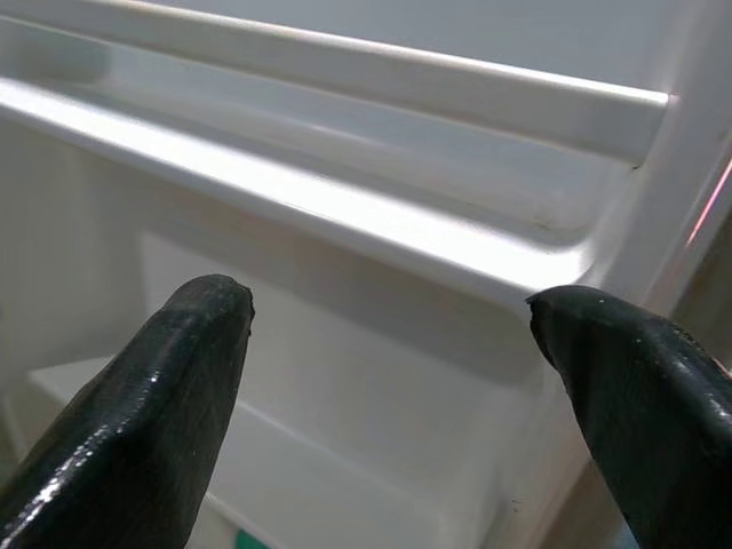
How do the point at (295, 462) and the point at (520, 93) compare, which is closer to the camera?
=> the point at (520, 93)
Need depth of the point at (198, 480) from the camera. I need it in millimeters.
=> ~74 mm
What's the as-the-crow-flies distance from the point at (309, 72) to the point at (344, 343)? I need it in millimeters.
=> ~161 mm
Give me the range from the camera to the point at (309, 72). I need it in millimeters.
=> ~130 mm
